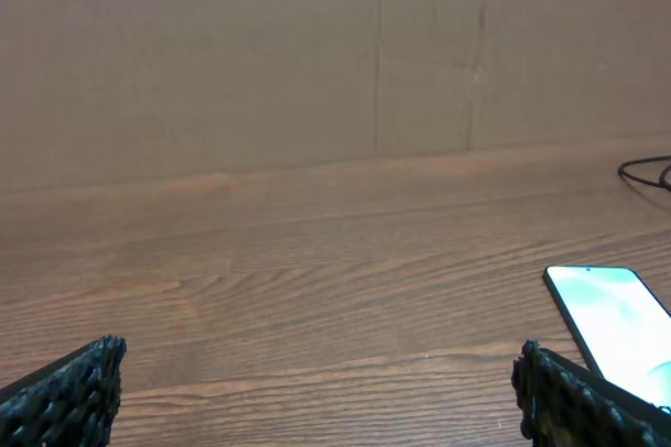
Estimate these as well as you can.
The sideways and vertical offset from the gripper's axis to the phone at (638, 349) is 22cm right and 14cm down.
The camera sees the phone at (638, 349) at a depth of 29cm.
